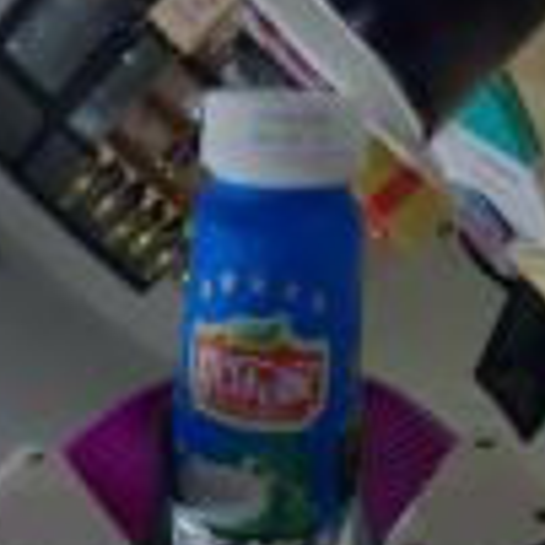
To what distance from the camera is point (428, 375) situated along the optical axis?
213.9cm

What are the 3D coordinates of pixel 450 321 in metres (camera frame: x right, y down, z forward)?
(0.893, 0.269, 2.265)

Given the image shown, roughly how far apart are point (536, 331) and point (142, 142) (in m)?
2.68

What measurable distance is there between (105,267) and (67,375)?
92.4cm

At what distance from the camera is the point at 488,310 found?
2.13 m

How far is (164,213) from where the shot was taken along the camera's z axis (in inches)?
129.22

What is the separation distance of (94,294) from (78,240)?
0.49 metres

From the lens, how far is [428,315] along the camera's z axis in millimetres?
2401

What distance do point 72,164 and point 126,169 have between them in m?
0.51

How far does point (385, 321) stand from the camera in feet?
8.63

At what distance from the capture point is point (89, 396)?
126.31 inches

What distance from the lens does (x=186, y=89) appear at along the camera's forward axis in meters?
2.92

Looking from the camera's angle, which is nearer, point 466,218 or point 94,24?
point 466,218

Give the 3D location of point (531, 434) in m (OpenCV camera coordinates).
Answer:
(0.849, 0.575, 1.327)

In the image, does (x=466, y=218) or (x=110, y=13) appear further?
(x=110, y=13)

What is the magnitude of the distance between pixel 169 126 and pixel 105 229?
0.98 meters

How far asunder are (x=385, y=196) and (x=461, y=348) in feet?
5.34

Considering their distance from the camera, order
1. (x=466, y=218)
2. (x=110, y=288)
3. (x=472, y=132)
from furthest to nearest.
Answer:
(x=110, y=288) → (x=466, y=218) → (x=472, y=132)

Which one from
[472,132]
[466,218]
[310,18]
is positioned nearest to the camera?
[310,18]

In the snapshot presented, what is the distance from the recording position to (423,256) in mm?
2755

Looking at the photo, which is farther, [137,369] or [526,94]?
[137,369]

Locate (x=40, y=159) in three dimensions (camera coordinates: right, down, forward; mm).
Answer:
(-1776, -809, 3217)

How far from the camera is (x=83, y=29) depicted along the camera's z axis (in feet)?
9.24
